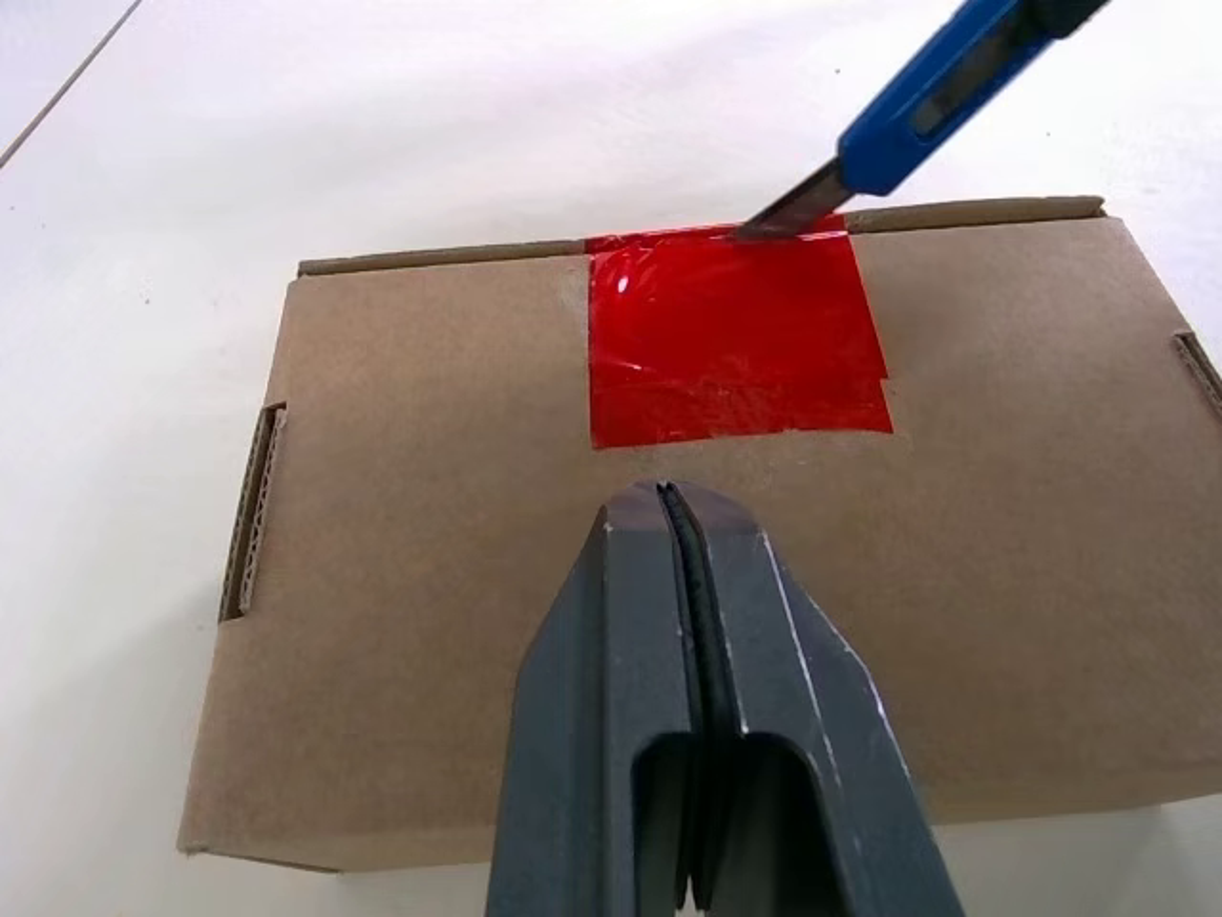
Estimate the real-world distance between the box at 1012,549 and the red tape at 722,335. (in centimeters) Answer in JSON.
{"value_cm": 5.6}
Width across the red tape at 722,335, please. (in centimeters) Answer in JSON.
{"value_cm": 4.8}
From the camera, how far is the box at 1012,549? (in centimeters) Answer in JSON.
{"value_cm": 10.5}
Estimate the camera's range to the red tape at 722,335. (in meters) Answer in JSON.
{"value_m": 0.129}
